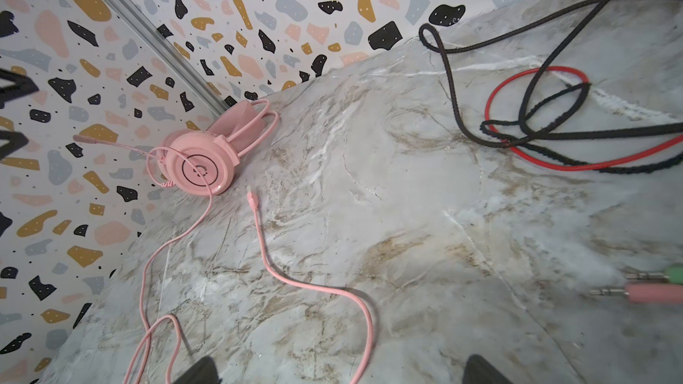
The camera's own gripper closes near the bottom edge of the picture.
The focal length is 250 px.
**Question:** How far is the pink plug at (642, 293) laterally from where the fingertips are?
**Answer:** right 15.2 centimeters

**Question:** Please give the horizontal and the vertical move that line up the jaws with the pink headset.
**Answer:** left 19.8 centimeters / up 0.5 centimeters

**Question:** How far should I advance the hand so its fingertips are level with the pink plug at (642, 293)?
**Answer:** 3.6 centimeters

